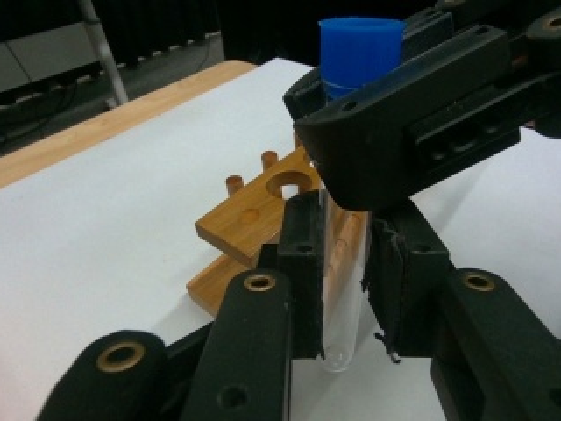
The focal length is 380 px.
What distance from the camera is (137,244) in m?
0.287

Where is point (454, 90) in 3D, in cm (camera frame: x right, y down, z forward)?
(3.2, -2.2, 6.8)

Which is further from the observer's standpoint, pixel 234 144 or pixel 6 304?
pixel 234 144

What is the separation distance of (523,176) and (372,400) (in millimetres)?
239

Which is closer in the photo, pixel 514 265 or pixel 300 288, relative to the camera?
pixel 300 288

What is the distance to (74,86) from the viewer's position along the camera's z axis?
78.74 inches

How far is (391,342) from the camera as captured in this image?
0.082m

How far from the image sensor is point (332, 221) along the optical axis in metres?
0.084

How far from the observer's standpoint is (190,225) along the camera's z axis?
0.978 feet

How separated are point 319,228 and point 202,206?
238 millimetres

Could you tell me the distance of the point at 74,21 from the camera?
1876 mm

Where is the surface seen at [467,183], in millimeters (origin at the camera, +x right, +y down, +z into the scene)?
(158, -23, 310)

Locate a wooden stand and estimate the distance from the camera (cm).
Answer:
(263,206), 17.8 cm

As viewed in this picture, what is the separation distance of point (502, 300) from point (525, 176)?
0.305 meters

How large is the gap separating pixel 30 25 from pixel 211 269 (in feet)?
6.583

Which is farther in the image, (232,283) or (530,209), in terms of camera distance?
(530,209)

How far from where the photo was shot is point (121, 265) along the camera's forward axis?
272mm

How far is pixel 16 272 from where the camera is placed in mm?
276
